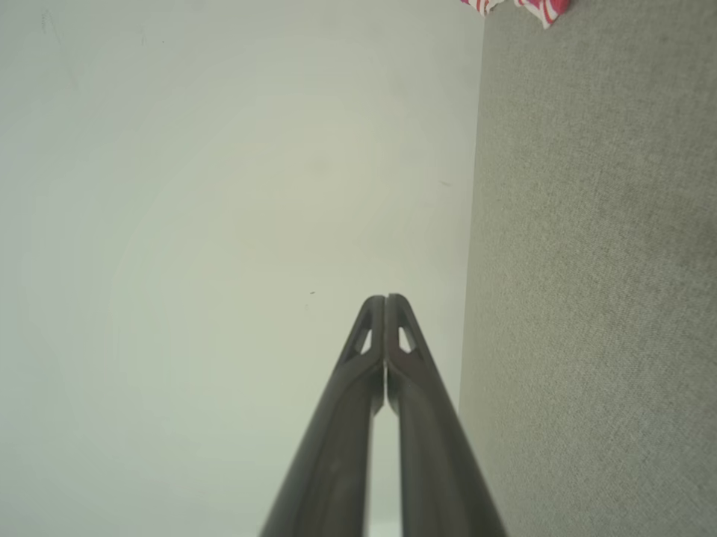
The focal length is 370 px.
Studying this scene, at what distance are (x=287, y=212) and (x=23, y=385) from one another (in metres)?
0.526

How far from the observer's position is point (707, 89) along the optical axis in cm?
11.7

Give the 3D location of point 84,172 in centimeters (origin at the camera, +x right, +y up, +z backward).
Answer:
(-37.0, 12.9, -53.7)

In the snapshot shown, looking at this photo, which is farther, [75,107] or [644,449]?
[75,107]

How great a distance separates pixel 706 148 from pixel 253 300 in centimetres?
57.0

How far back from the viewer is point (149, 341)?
2.006ft

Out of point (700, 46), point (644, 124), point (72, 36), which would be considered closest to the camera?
point (700, 46)

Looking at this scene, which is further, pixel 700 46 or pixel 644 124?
pixel 644 124

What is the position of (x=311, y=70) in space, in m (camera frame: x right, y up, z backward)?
(-0.059, 0.257, -0.501)

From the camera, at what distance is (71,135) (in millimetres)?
524

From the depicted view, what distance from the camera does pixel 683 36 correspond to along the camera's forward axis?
126 millimetres

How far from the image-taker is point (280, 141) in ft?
1.724

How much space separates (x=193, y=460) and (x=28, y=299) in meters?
0.374

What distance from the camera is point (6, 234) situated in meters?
0.554

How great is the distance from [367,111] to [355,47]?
7.7 cm

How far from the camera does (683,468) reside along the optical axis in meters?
0.128

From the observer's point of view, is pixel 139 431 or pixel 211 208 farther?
pixel 139 431

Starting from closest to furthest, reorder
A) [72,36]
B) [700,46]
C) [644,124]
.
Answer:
[700,46], [644,124], [72,36]

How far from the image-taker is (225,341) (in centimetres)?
61.9

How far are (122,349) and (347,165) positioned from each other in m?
0.462

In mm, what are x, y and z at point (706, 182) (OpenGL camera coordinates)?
(125, 32, -118)

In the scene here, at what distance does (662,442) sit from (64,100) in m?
0.695

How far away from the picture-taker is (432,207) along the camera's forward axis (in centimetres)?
55.4
